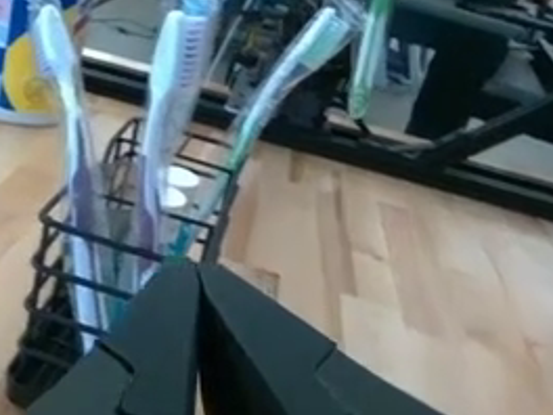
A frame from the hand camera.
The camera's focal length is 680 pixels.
Input: What's the distance to the spot at [308, 97] from the camera position in cm?
Output: 79.0cm
Input: From the camera's point of view, is the spot at [371, 413] more than 3cm away?
Output: yes
Input: So how far away from us is the spot at [74, 357] in this picture in cm?
Output: 34.8cm
Input: How far does the spot at [107, 133] lie from the point of view of this shot in cm?
Output: 71.8cm
Input: is the camera less than 60cm away from the spot at [95, 325]
Output: yes
